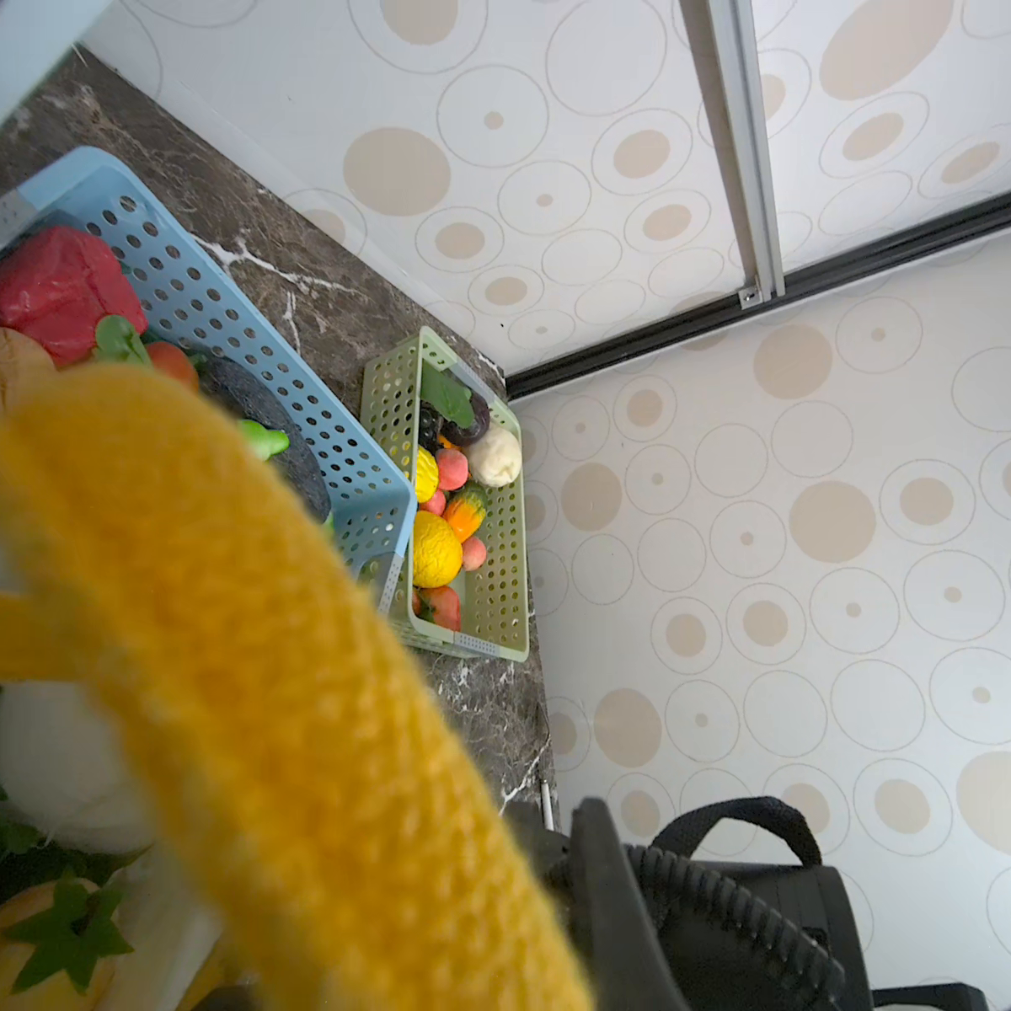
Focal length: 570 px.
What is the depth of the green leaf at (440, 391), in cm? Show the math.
True span ≈ 6.6 cm
Endpoints: (420, 375), (473, 417)
Span in the image = √((473 − 420)² + (417 − 375)²) = 68 px
Depth = focal length × true span ÷ span in the image = 570 × 6.6 ÷ 68 = 55.3 cm
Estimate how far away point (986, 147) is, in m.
0.64
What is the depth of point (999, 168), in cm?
67.6
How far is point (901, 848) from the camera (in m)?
0.69
